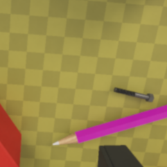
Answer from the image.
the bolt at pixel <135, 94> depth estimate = 16.2 centimetres.
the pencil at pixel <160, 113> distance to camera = 16.6 centimetres.
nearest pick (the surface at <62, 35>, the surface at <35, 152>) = The surface at <62, 35>.
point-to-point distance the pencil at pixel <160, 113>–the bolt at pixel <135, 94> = 1.8 centimetres.
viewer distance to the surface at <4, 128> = 13.9 centimetres.
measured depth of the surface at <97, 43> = 15.1 centimetres.
